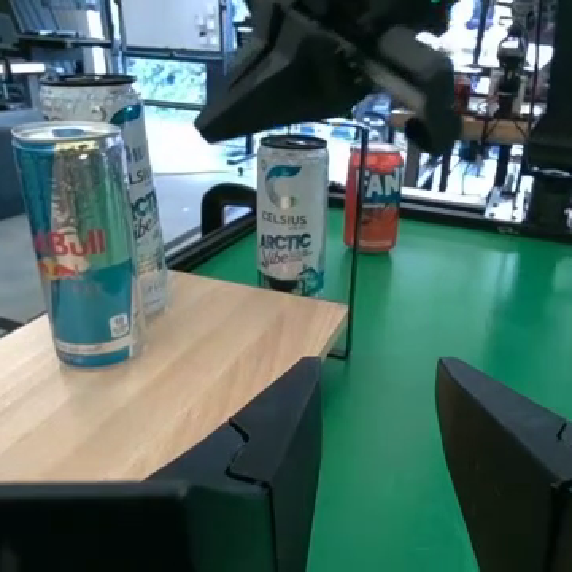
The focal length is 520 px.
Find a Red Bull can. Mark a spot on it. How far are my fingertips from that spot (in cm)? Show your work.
Where the fingertips would meet: pixel (379, 379), depth: about 11.0 cm
Red Bull can: pixel (80, 240), depth: about 27.9 cm
Ahead = object depth - fingertip depth = 27.9 - 11.0 = 16.9 cm
Right of the fingertips: about -14.7 cm
Down from the fingertips: about -4.6 cm
Distance = sqrt(ahead^2 + right^2 + down^2) = sqrt(16.9^2 + (-14.7)^2 + (-4.6)^2) = 22.9 cm
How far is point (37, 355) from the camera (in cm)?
32.5
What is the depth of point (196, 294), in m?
0.413
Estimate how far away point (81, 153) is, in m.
0.261
